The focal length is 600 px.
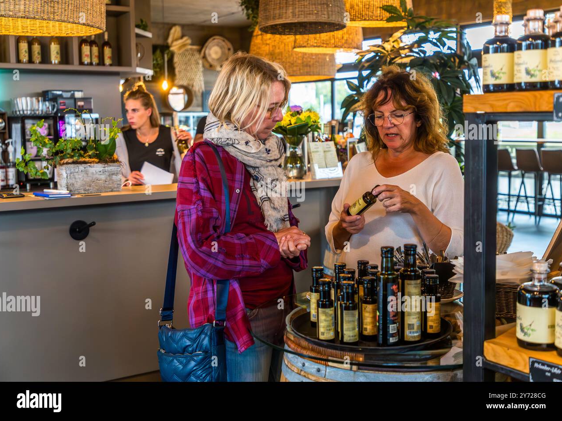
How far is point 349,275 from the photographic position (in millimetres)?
1518

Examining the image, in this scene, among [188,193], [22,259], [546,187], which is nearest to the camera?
[188,193]

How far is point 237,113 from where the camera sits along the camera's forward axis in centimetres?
193

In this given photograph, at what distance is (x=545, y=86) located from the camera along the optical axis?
3.71ft

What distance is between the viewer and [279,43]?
4.50 metres

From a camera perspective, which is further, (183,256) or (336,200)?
(336,200)

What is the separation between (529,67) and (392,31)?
9.28m

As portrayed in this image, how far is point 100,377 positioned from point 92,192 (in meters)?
0.95

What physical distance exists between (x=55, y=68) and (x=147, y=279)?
3109mm

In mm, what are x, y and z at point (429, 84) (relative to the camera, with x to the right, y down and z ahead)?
(609, -519, 2453)

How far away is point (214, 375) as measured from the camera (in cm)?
188

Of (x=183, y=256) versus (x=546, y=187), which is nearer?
(x=183, y=256)

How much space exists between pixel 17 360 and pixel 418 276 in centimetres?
212

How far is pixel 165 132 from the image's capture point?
4703mm

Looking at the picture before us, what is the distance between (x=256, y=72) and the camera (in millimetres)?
1916

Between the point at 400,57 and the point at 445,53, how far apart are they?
0.97ft

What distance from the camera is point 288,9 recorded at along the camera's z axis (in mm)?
3164

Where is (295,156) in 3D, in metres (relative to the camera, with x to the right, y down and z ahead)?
(0.09, -0.34, 3.74)

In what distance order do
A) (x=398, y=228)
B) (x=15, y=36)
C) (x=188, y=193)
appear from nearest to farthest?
1. (x=188, y=193)
2. (x=398, y=228)
3. (x=15, y=36)

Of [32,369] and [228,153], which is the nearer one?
[228,153]

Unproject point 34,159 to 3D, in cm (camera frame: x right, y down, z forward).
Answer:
(-236, -49, 573)

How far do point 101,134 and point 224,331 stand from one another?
1585 mm

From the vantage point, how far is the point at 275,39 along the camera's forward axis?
4.50 m
